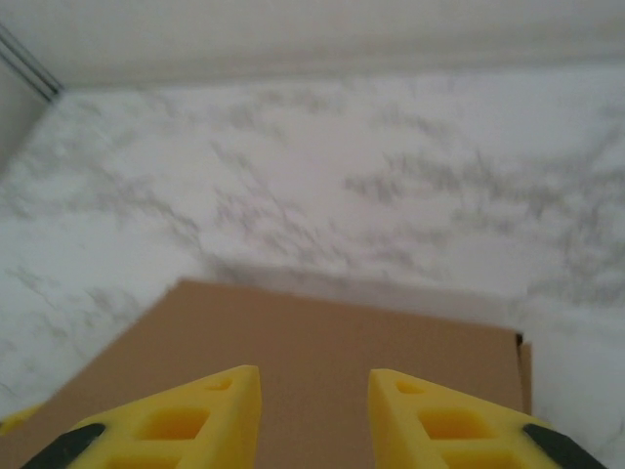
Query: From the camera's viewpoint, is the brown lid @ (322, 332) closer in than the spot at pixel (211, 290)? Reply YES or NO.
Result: YES
